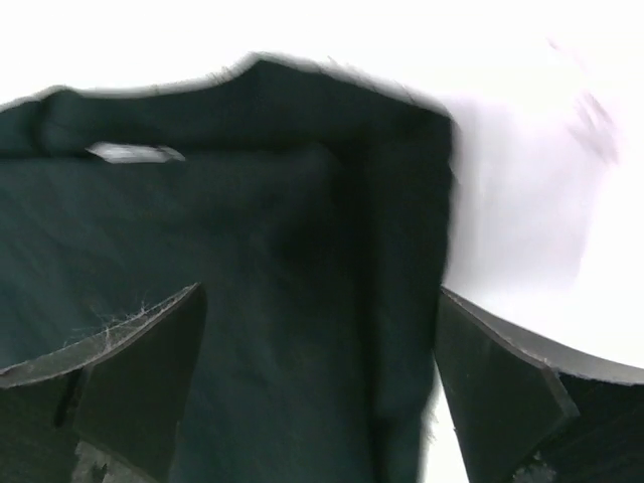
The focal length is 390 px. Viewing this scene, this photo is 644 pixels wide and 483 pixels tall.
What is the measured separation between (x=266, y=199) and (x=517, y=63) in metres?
0.100

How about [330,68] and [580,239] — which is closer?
[580,239]

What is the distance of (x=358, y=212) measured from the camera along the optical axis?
0.500 feet

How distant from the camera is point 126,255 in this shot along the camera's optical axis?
7.69 inches

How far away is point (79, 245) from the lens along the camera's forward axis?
0.205m

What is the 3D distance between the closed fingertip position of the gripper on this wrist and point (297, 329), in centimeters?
2.8

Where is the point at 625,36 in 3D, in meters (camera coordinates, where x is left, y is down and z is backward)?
(-0.088, -0.059, -0.112)

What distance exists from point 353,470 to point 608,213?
14.7 centimetres

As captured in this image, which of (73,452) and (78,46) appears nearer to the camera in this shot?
(73,452)

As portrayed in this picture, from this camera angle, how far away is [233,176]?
164 mm

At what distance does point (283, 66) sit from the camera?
0.155 metres

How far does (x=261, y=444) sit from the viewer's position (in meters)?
0.193

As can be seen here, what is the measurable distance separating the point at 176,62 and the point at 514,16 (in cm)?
13.8

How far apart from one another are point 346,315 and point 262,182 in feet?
0.211

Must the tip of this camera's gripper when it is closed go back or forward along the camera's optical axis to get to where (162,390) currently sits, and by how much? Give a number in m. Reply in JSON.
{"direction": "back", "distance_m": 0.041}

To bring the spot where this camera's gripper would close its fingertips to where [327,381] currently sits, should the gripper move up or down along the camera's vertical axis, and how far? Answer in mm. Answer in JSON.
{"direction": "down", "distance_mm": 40}

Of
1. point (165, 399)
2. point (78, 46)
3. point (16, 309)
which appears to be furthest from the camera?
point (16, 309)

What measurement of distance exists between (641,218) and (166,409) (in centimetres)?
15.4

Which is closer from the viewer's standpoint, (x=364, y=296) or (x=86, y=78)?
(x=364, y=296)

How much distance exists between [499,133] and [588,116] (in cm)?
2.5

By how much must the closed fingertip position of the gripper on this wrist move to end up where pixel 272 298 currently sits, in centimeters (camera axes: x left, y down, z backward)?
(1.9, 0.3, -2.1)

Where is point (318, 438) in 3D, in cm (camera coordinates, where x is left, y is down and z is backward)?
(0.1, 9.0, -17.9)

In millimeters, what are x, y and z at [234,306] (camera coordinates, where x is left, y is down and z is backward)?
(39, 29, -178)

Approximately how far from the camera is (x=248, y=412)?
19.1cm

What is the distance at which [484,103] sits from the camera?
13.0 centimetres

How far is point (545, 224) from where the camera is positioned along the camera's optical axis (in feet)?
0.432

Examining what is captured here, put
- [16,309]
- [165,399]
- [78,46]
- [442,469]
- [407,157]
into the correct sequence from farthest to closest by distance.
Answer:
[16,309], [78,46], [442,469], [407,157], [165,399]
